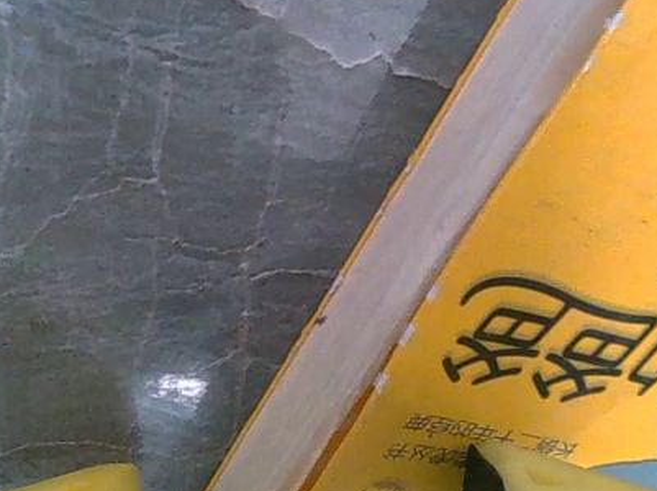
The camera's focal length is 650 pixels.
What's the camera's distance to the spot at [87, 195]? Roughly 8.4 centimeters.
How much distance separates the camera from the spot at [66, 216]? Close to 8.4 centimeters.
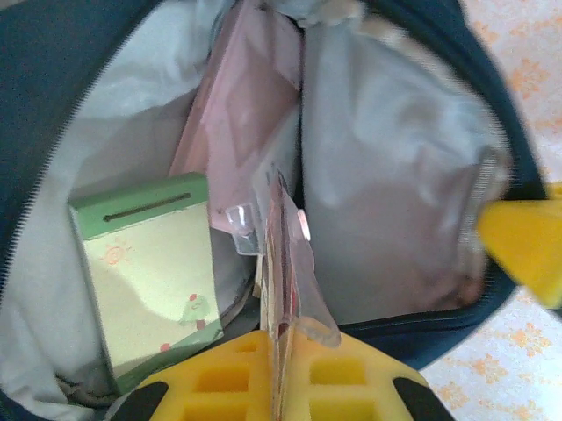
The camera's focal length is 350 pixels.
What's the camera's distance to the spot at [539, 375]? Roughly 55.3 centimeters.
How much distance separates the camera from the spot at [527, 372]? Close to 56.1 centimeters.
